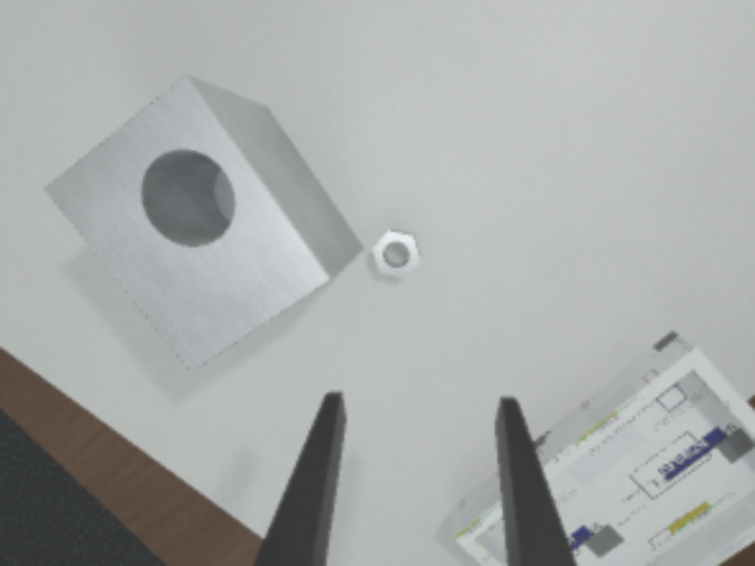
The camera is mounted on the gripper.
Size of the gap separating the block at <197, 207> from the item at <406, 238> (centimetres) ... 0.5 cm
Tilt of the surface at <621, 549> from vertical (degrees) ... 90°
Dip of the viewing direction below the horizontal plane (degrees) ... 76°
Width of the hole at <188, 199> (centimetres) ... 3.1 cm
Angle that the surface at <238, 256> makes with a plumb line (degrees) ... 90°
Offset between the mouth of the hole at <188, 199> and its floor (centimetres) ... 5.3 cm
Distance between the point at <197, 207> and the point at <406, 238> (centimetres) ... 8.6 cm
